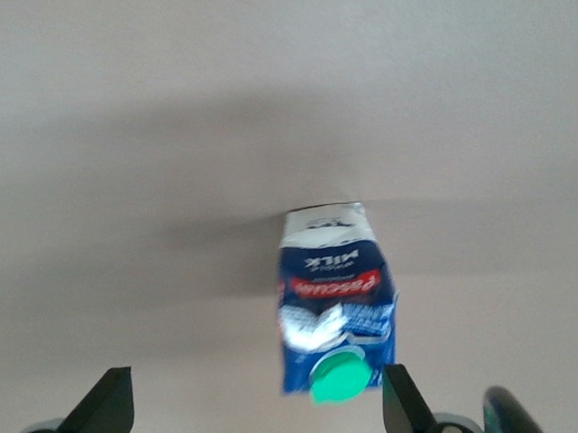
Would you mind estimating how wide the carton is (meters)?
Around 0.067 m.

